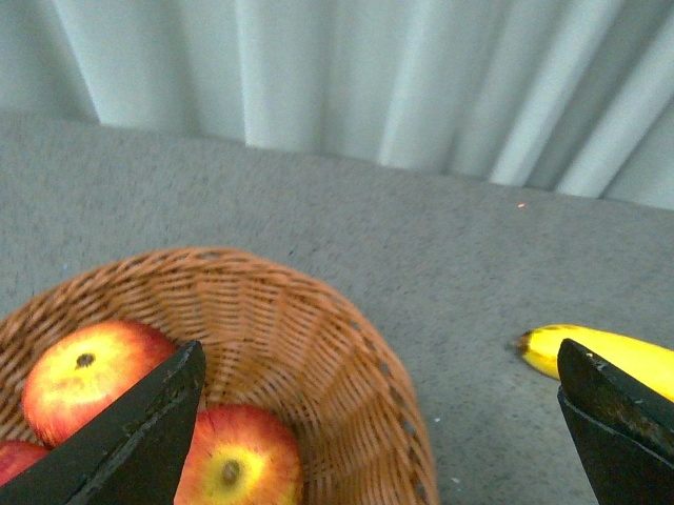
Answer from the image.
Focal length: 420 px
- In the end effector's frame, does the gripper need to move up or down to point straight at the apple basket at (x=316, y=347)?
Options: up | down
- down
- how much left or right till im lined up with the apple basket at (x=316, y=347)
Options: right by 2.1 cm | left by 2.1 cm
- left by 2.1 cm
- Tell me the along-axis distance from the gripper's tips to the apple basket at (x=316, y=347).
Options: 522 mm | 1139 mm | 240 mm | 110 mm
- 110 mm
